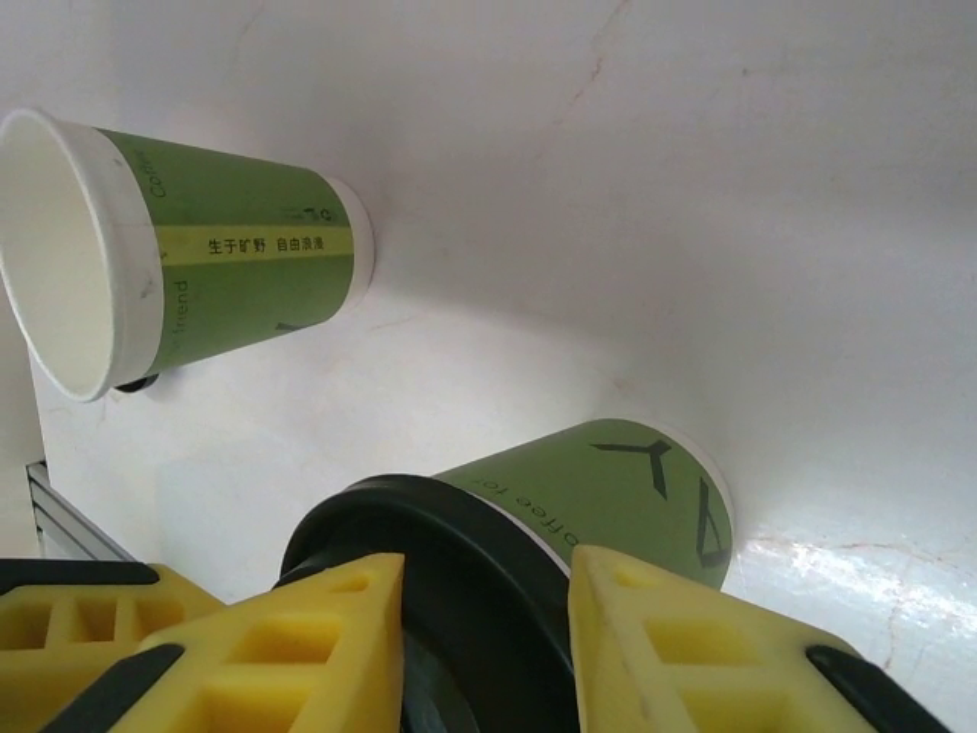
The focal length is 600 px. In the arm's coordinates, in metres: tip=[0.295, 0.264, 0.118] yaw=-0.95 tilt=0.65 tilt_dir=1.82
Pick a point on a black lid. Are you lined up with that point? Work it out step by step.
Black lid: pixel (486, 626)
Where the gripper would land if lowered straight down: (495, 579)
Gap right in the image ≈ 0.001 m
Gap up in the image ≈ -0.006 m
Image right, in the arm's axes = (cos(yaw), sin(yaw)) = (cos(-0.95), sin(-0.95)) = (0.582, -0.813)
Image up, in the arm's axes = (-sin(yaw), cos(yaw)) = (0.813, 0.582)
Move = gap right × image right + gap up × image up = 0.001 × (0.582, -0.813) + (-0.006) × (0.813, 0.582) = (-0.004, -0.004) m
Goal = tip + move = (0.295, 0.264) + (-0.004, -0.004) = (0.291, 0.260) m
Length of the move = √((-0.004)² + (-0.004)²) = 0.006 m
Lined up (within 0.02 m)? 0.006 < 0.02, so yes
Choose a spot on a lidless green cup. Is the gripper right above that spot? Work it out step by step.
Lidless green cup: pixel (154, 255)
Where the gripper would land if lowered straight down: (495, 579)
Gap right in the image ≈ -0.129 m
Gap up in the image ≈ 0.044 m
Image right, in the arm's axes = (cos(yaw), sin(yaw)) = (cos(-0.95), sin(-0.95)) = (0.582, -0.813)
Image up, in the arm's axes = (-sin(yaw), cos(yaw)) = (0.813, 0.582)
Move = gap right × image right + gap up × image up = -0.129 × (0.582, -0.813) + 0.044 × (0.813, 0.582) = (-0.039, 0.130) m
Goal = tip + move = (0.295, 0.264) + (-0.039, 0.130) = (0.256, 0.394) m
Length of the move = √((-0.039)² + 0.130²) = 0.136 m
Lined up (within 0.02 m)? 0.136 ≥ 0.02, so no
